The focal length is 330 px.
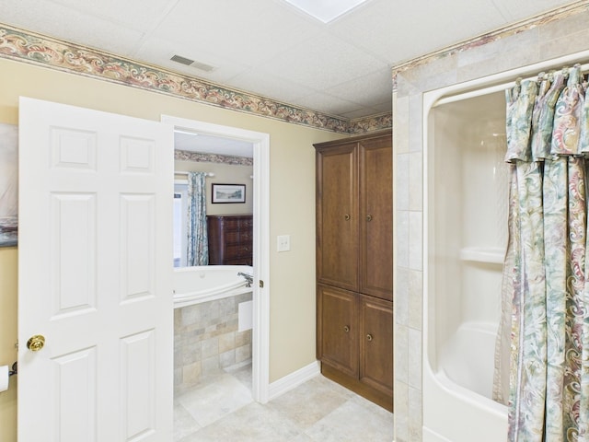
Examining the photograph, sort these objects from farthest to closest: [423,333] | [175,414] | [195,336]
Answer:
1. [195,336]
2. [175,414]
3. [423,333]

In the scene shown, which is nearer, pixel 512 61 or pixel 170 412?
pixel 512 61

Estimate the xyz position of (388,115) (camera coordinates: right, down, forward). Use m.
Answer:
(0.82, -0.91, 2.87)

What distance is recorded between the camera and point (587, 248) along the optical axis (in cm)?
131

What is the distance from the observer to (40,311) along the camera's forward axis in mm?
1501

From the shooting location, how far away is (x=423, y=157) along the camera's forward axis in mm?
1799

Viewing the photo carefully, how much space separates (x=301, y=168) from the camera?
2770 mm

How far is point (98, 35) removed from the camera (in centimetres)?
158

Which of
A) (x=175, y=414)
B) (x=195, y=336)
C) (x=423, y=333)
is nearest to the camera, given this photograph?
(x=423, y=333)

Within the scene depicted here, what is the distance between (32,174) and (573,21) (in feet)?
7.76

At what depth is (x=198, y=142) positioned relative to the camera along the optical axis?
432cm

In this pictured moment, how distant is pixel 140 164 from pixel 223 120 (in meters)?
0.71

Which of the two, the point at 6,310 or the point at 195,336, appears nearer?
the point at 6,310

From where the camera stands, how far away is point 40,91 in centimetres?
159

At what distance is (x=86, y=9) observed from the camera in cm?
138

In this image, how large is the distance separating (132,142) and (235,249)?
11.5ft

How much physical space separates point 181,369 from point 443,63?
9.20 ft

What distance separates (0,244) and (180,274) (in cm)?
284

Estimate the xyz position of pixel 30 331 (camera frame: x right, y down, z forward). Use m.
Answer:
(-1.18, 0.49, 1.48)

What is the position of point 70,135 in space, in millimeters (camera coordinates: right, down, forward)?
(-1058, -402, 1562)

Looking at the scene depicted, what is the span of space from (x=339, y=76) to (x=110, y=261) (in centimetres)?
168

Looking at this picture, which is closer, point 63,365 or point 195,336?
point 63,365

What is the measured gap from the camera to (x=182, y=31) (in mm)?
1550
